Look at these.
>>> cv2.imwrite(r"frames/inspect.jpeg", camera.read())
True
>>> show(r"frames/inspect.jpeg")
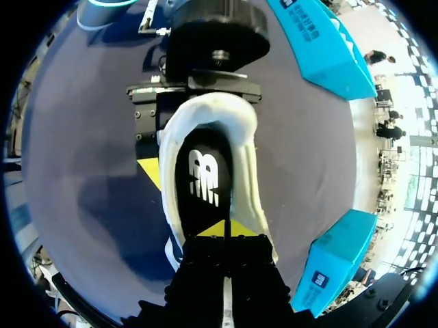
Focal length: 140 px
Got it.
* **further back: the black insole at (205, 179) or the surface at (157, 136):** black insole at (205, 179)
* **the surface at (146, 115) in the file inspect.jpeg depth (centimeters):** 10.4
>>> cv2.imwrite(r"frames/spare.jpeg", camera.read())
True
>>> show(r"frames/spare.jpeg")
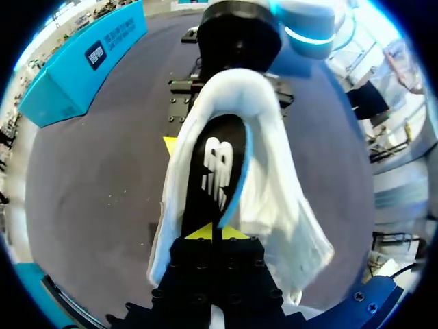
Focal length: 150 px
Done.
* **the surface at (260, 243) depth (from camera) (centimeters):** 8.1
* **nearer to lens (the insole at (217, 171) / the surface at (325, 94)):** insole at (217, 171)
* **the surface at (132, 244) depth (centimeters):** 14.0
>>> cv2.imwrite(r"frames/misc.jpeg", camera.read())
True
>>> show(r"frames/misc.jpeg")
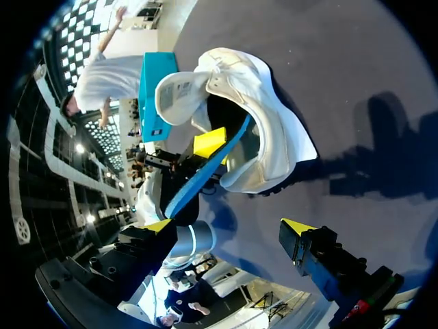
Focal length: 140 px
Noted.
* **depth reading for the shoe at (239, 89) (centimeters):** 13.9
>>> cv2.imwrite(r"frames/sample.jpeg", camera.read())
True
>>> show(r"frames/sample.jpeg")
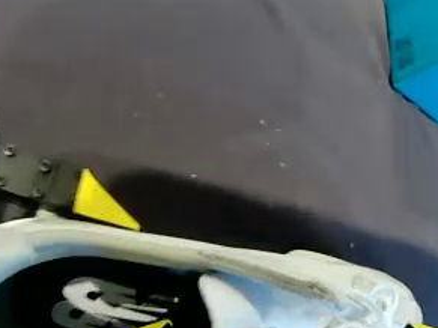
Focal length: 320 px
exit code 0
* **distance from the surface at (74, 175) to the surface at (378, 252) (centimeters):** 24.9
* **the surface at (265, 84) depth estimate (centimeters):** 24.7
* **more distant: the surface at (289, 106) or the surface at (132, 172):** surface at (289, 106)
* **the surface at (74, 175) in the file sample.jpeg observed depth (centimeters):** 13.7
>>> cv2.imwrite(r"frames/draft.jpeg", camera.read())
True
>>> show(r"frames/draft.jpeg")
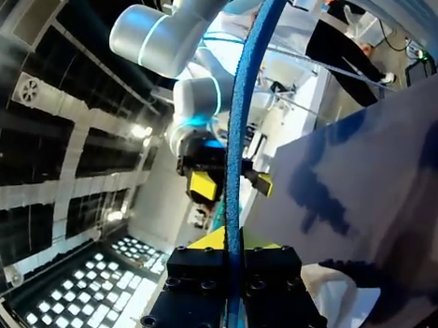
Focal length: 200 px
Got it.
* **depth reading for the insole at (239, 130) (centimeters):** 7.7
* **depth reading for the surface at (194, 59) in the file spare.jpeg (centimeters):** 22.3
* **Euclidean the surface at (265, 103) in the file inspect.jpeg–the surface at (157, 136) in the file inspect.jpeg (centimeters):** 17.4
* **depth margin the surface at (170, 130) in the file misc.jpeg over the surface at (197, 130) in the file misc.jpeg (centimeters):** 22.4
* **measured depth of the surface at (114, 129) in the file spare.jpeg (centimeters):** 17.5
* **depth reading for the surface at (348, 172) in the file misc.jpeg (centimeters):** 13.4
